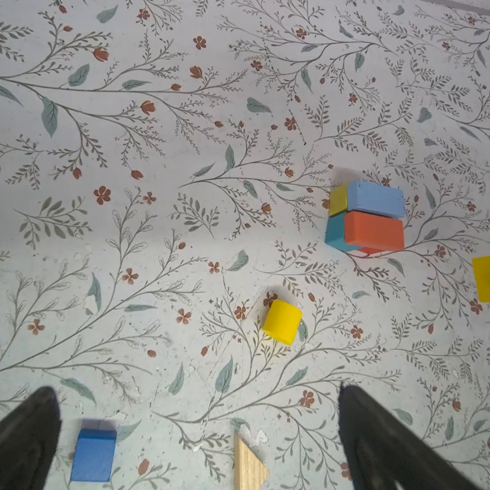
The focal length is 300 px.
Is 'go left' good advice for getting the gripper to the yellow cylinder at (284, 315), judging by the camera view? no
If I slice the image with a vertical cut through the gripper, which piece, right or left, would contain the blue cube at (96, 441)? left
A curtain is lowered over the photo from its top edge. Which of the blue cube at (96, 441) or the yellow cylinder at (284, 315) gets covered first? the yellow cylinder
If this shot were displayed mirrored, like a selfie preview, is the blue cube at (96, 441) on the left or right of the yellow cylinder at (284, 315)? right
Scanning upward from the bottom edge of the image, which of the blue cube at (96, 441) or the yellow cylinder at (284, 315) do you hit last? the yellow cylinder
